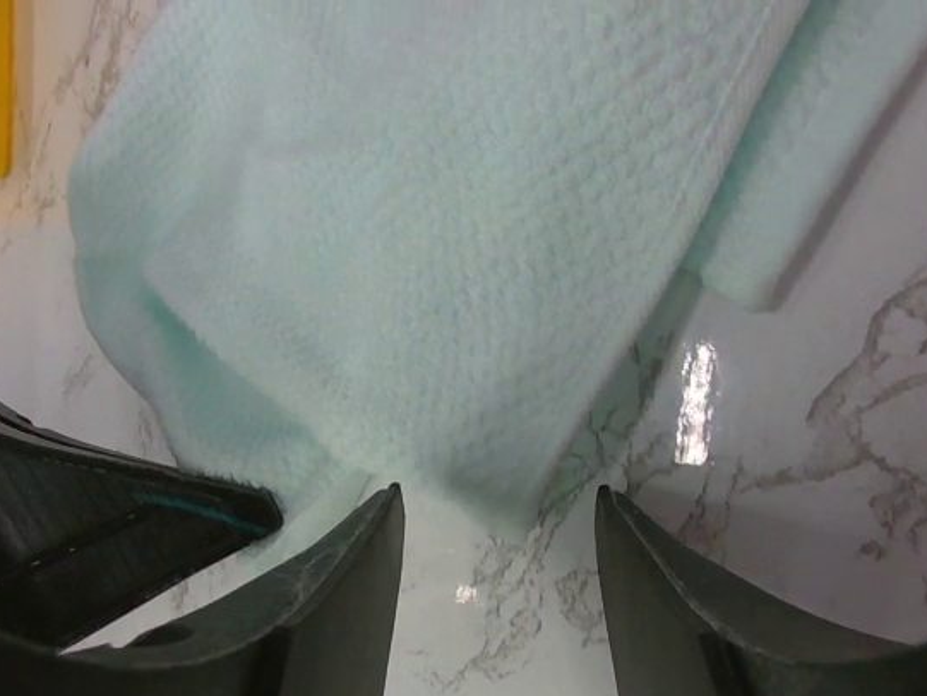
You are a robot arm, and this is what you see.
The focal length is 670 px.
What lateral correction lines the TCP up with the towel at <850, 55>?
right 6.5 cm
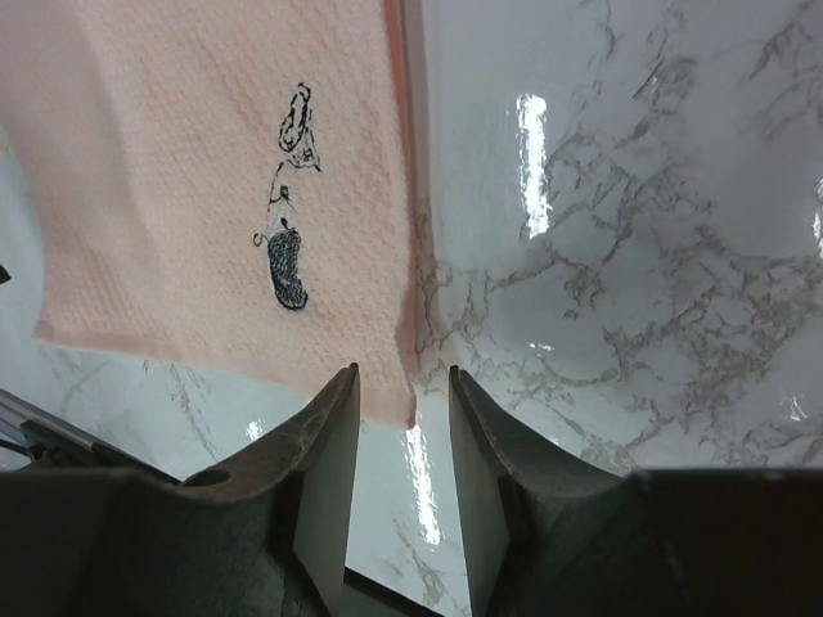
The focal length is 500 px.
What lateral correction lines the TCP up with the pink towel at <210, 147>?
left 7.5 cm
